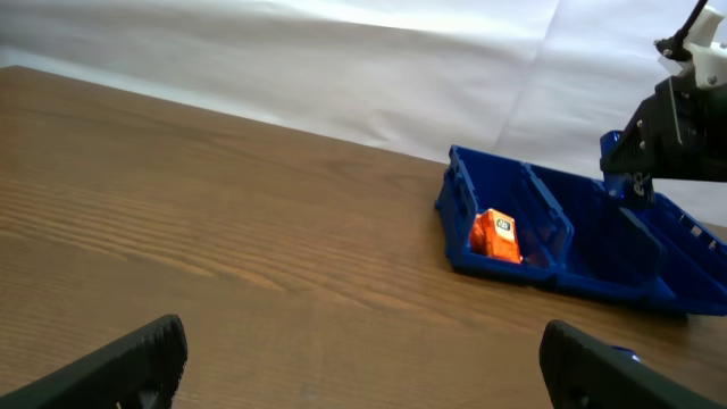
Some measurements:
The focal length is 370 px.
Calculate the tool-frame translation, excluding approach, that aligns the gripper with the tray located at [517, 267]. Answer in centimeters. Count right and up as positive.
(14.7, -14.6)
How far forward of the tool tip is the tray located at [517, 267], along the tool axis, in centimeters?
24.1
